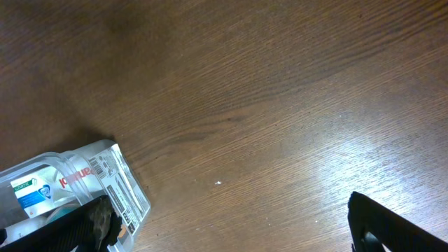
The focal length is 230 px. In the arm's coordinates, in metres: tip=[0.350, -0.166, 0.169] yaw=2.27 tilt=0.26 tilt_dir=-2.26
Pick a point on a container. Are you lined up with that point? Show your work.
Container: at (72, 176)
Going straight down, the gripper lands at: (229, 128)
Error right in the picture ≈ -0.139 m
Error up in the picture ≈ -0.030 m
Picture right, in the arm's axes = (cos(yaw), sin(yaw)) = (cos(2.27), sin(2.27)) = (-0.644, 0.765)
Picture up, in the arm's axes = (-sin(yaw), cos(yaw)) = (-0.765, -0.644)
Move = error right × picture right + error up × picture up = -0.139 × (-0.644, 0.765) + (-0.030) × (-0.765, -0.644) = (0.112, -0.087) m
Target = tip + move = (0.350, -0.166) + (0.112, -0.087) = (0.462, -0.253) m
Length of the move = √(0.112² + (-0.087)²) = 0.142 m
Lined up (within 0.02 m)? 0.142 ≥ 0.02, so no
